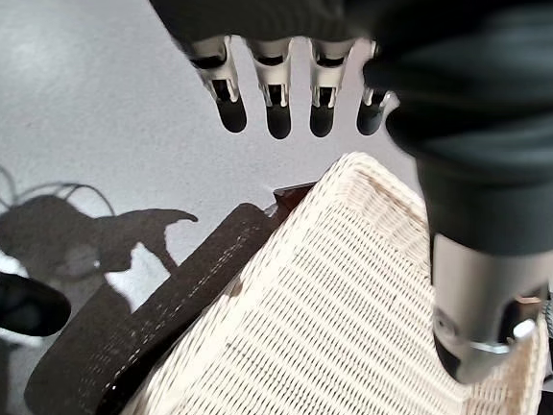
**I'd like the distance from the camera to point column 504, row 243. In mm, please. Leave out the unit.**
61

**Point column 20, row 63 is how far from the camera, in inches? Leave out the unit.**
18.9

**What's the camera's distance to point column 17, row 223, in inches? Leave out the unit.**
17.3

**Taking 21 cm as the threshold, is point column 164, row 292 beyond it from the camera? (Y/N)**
Y

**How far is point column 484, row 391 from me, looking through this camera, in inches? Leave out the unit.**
15.2

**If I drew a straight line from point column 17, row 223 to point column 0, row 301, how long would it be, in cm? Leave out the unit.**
10.9

